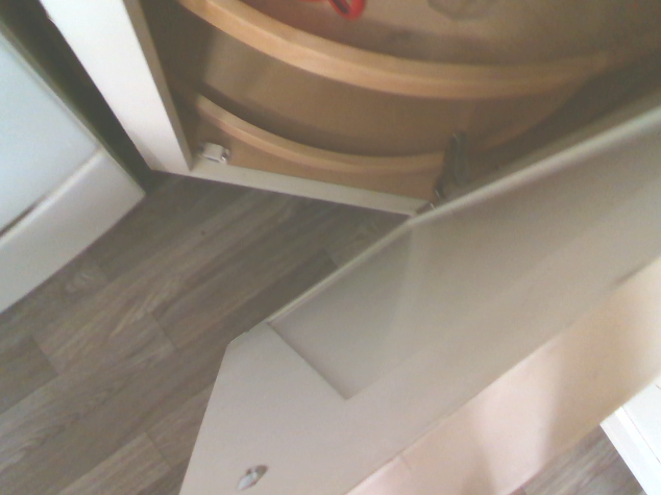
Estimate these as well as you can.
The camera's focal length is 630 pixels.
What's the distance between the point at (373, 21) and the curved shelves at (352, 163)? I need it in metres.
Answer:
The segment joining the point at (373, 21) and the curved shelves at (352, 163) has a length of 0.279 metres.
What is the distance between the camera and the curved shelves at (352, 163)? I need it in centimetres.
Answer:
Along the camera's viewing axis, the curved shelves at (352, 163) is 76.0 centimetres out.
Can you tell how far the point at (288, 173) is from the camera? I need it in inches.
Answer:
The distance from the camera to the point at (288, 173) is 32.1 inches.
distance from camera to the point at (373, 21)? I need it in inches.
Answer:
The distance between the lens and the point at (373, 21) is 19.3 inches.
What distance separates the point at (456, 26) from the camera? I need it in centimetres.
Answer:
The camera is separated from the point at (456, 26) by 50.5 centimetres.
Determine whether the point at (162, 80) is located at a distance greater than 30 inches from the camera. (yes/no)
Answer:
no
